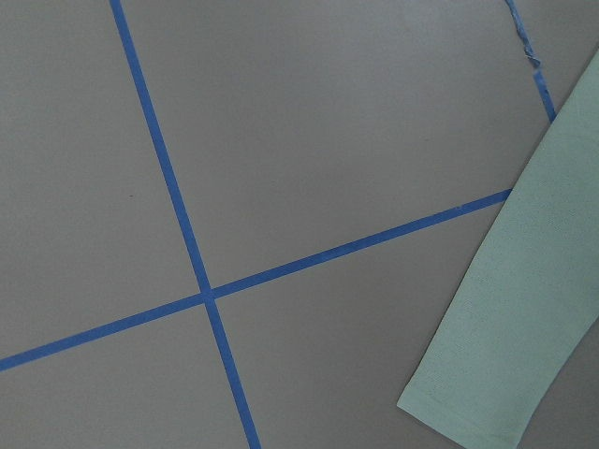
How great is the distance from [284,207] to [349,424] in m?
0.22

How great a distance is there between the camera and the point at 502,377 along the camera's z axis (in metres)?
0.43

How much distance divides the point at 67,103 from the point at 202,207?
163 mm

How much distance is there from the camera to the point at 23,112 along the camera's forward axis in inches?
16.26

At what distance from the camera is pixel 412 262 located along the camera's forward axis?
0.43 m

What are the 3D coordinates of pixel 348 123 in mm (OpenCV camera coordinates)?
(49, -105, 442)

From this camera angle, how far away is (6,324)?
39.5 cm

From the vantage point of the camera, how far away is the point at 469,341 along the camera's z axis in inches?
16.99

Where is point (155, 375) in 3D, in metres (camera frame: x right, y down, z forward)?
(-0.133, 0.138, 0.403)

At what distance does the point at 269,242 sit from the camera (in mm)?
424

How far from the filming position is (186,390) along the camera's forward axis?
404 mm

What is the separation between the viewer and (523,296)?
0.44 meters

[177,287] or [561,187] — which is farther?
[561,187]

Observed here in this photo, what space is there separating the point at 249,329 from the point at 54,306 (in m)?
0.18

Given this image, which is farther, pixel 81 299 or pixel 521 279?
pixel 521 279

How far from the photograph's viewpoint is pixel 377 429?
0.42 meters

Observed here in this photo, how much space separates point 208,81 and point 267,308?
23.1 centimetres

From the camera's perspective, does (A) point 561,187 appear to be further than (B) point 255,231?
Yes

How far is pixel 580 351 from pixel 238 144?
1.330 ft

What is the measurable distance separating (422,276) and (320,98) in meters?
0.21

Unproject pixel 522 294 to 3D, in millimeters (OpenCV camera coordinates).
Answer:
(226, 68, 441)
